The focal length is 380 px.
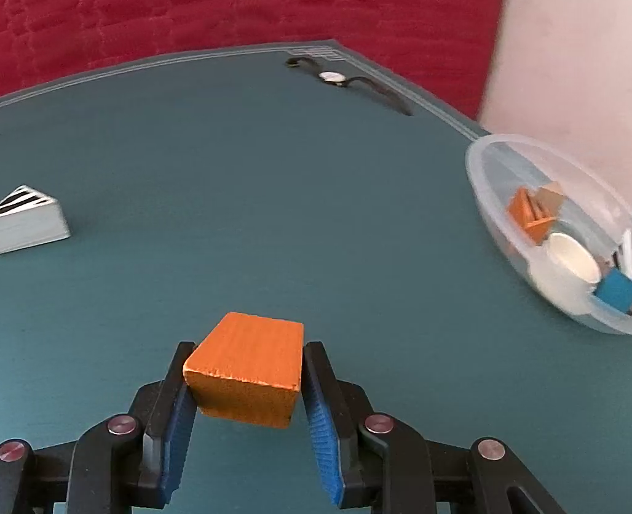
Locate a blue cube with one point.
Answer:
[618, 292]

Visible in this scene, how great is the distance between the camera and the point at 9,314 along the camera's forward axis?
0.514ft

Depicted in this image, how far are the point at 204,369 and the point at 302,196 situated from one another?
0.610ft

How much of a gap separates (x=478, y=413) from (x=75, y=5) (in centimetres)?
58.6

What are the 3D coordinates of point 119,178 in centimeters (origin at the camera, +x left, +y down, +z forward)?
(14.3, -5.8, 24.8)

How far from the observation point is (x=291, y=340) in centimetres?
11.8

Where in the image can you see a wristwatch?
[335,77]

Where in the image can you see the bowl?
[486,166]

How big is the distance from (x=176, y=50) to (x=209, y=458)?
52.3 centimetres

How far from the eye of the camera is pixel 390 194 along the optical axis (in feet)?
0.910

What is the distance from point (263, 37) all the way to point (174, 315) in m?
0.496

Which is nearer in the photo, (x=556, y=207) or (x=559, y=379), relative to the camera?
(x=559, y=379)

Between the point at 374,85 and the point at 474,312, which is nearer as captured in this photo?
the point at 474,312

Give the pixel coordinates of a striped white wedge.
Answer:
(25,224)

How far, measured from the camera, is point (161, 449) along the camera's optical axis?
0.068m

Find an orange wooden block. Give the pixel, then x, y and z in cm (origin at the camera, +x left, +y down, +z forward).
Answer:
(246, 378), at (1.6, 3.0, 8.8)

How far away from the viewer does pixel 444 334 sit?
19.6 centimetres

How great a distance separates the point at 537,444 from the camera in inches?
6.08

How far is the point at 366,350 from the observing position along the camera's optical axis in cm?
18.3

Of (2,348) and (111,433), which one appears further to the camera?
(2,348)

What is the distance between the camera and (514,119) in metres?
0.838

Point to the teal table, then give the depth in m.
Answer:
[191,166], 0.269 m

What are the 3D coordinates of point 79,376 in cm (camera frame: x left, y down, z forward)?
(10.8, 5.7, 14.6)
